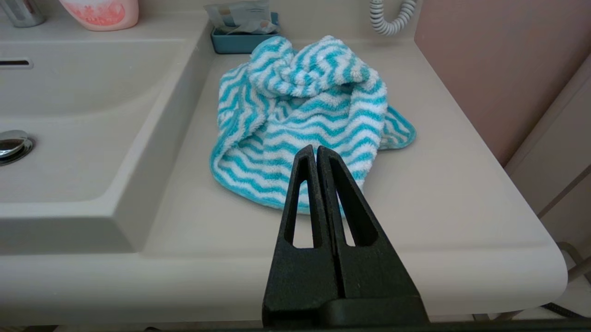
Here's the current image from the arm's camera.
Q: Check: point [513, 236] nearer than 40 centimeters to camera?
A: Yes
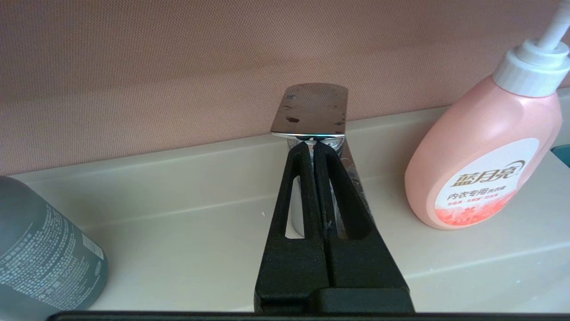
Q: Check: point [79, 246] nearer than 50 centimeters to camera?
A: Yes
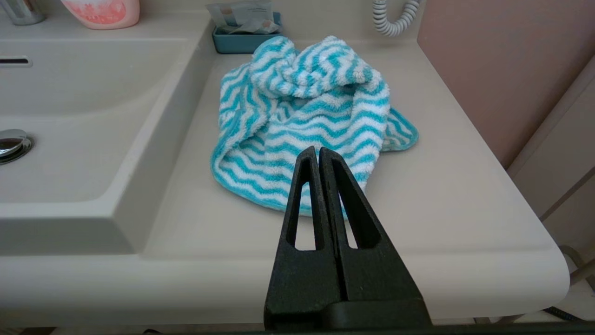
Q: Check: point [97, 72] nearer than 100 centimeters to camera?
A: Yes
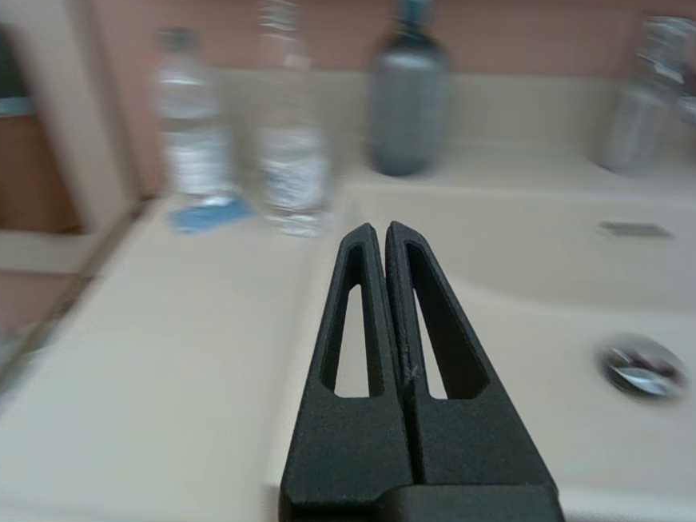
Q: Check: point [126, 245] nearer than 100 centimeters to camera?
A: Yes
